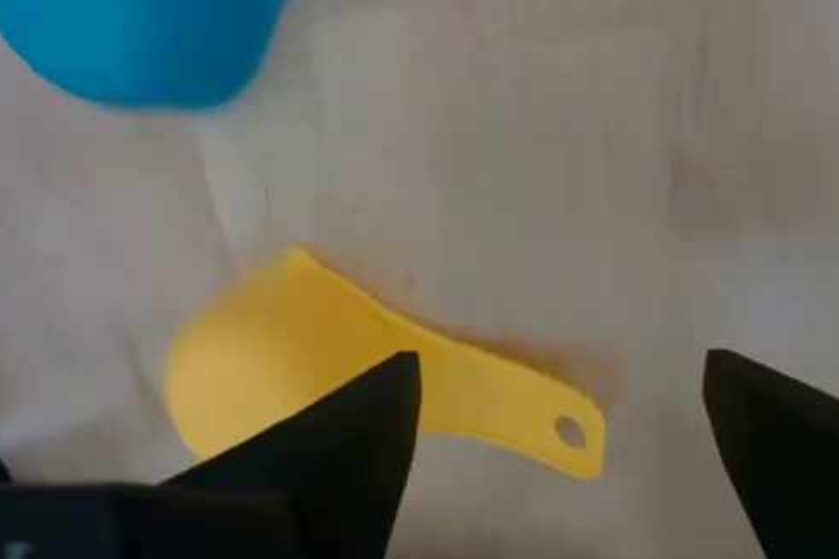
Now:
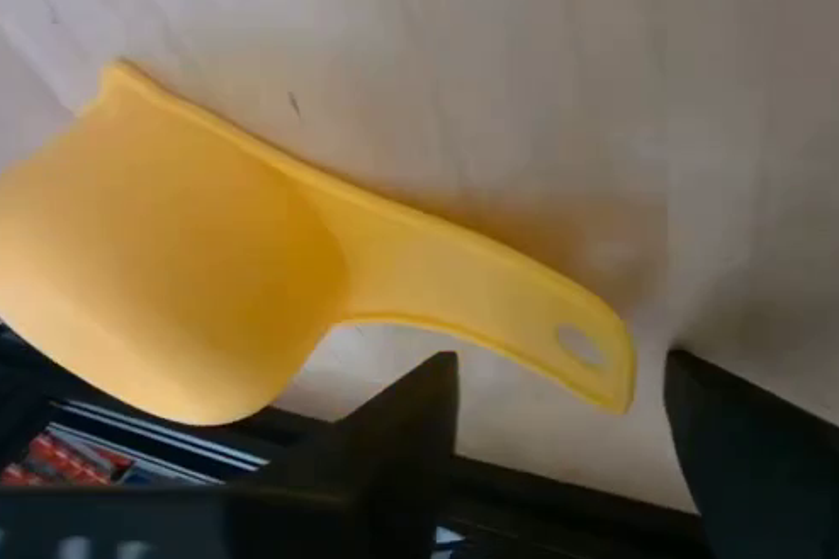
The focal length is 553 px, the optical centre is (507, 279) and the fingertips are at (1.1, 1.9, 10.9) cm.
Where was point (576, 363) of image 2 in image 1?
[564, 445]
